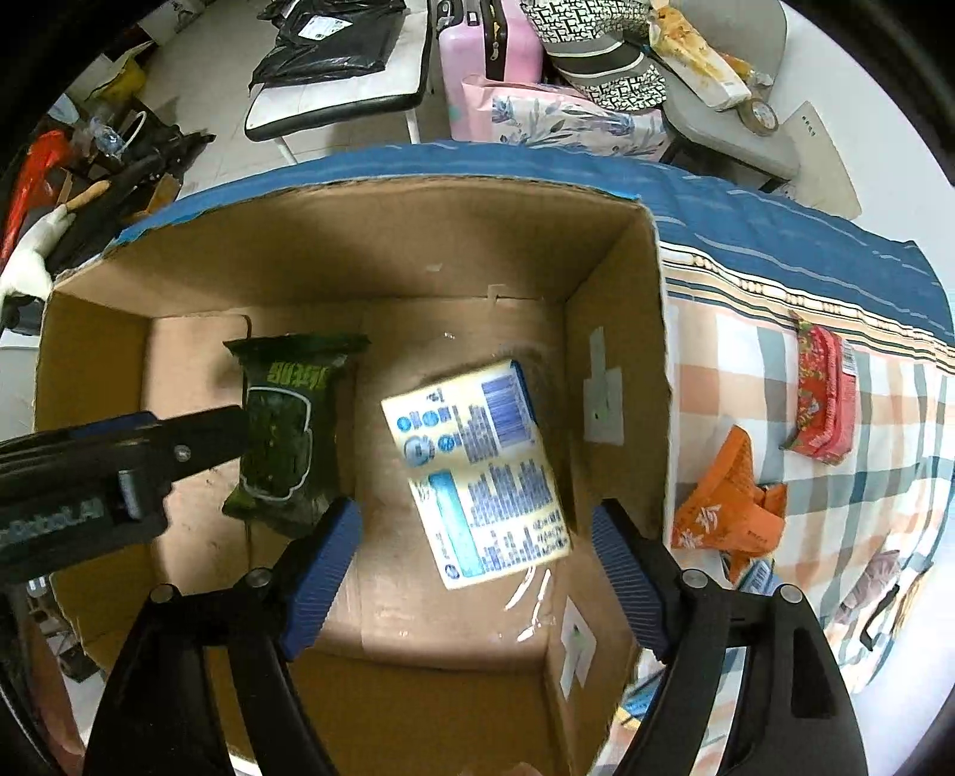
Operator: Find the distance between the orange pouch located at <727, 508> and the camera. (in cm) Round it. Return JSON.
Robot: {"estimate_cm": 16}
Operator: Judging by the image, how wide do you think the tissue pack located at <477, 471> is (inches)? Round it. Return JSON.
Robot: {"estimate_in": 2}
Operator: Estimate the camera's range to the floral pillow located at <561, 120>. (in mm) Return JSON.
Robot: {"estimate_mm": 618}
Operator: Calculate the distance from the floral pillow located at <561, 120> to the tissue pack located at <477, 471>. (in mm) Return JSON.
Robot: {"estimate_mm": 829}
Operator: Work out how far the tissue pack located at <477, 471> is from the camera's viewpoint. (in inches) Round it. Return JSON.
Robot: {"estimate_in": 6}
